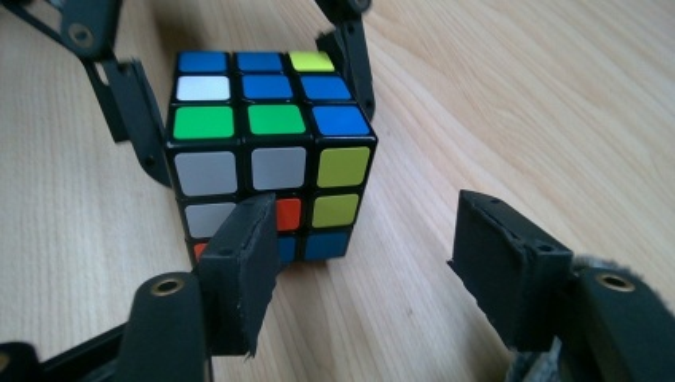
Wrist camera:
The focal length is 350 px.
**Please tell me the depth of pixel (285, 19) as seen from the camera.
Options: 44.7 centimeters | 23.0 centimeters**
23.0 centimeters

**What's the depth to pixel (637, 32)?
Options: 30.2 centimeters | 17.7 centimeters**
30.2 centimeters

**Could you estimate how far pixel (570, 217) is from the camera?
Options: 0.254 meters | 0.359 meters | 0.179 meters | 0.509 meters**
0.179 meters

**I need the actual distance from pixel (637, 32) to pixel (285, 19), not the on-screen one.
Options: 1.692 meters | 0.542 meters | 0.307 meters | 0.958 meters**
0.307 meters

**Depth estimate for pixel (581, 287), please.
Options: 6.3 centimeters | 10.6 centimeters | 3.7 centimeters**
6.3 centimeters

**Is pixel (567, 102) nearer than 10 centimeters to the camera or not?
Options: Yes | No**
No

